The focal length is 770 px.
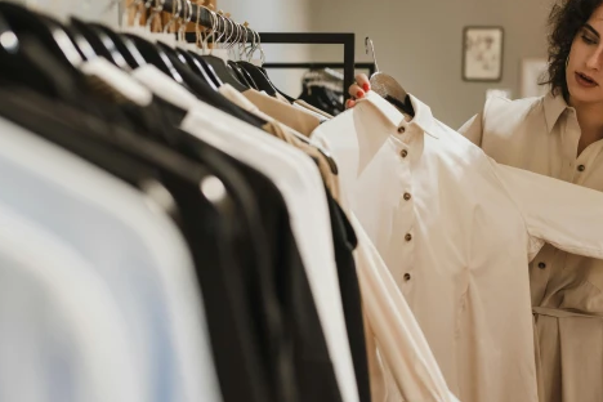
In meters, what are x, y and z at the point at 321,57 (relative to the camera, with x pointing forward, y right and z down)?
(3.75, 0.10, -0.70)

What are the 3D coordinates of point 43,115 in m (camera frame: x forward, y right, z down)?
(0.40, -0.13, -0.04)

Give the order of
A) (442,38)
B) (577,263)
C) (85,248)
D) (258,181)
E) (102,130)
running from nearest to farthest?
(85,248), (102,130), (258,181), (577,263), (442,38)

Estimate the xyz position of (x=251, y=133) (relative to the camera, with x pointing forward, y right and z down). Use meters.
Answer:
(0.58, -0.04, -0.05)

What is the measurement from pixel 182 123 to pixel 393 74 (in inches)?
127

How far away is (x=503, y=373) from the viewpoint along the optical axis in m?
1.05

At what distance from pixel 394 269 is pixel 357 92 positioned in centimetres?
25

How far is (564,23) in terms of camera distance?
138 cm

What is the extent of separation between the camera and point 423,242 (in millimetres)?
1011

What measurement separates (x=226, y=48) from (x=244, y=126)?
596 mm

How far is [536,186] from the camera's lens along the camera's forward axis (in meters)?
1.06

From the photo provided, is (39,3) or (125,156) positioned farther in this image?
(39,3)

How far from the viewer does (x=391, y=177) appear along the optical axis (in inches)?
39.5

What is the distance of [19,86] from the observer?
47 centimetres

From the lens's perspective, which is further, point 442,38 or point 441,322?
point 442,38

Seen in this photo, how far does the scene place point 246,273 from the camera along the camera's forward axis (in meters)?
0.45

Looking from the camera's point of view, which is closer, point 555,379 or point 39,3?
point 39,3

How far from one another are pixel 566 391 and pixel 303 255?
3.06 ft

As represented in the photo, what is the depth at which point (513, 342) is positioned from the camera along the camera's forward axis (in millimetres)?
1044

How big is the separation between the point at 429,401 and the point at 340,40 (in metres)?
1.00

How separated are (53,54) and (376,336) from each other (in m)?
0.38

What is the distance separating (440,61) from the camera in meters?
3.66

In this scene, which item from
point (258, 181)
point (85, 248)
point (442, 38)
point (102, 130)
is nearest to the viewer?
point (85, 248)
